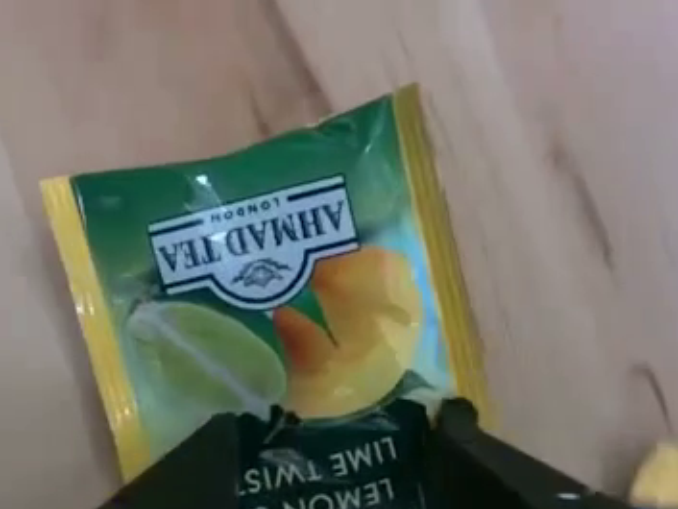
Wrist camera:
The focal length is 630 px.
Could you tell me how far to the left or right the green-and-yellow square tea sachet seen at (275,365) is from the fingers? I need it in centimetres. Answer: 1.2 centimetres left or so.
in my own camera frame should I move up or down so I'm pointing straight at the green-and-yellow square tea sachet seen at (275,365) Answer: That's a move up.
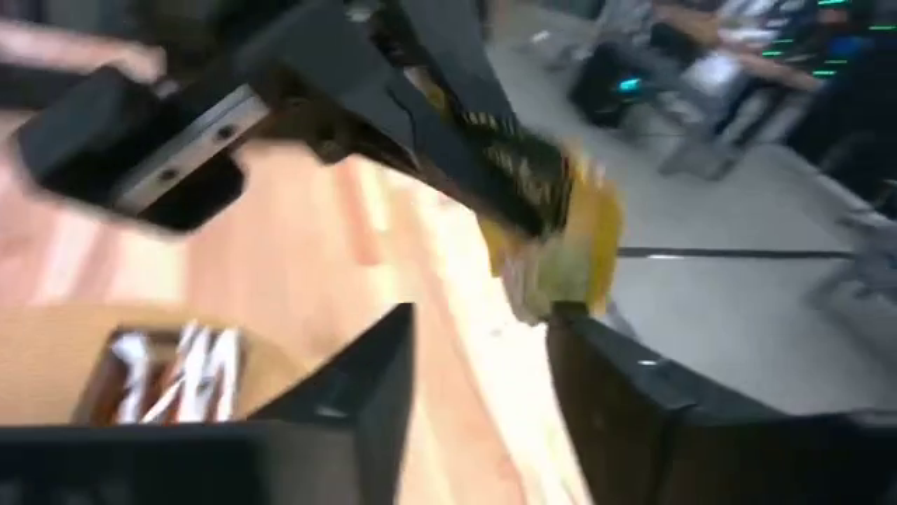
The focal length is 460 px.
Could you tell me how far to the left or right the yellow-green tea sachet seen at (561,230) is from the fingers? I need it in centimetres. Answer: 1.6 centimetres right or so.
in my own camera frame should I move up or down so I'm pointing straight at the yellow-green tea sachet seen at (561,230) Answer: That's a move up.
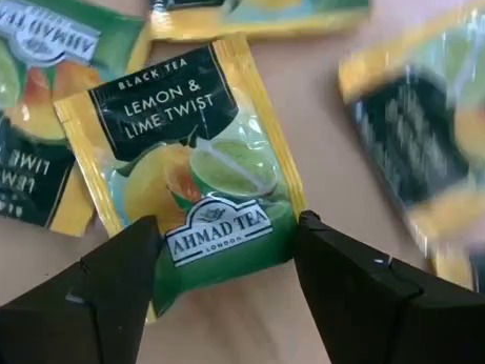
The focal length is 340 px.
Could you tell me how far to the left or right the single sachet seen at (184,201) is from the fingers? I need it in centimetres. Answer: 1.4 centimetres left or so.
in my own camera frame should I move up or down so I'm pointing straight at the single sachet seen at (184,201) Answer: That's a move up.
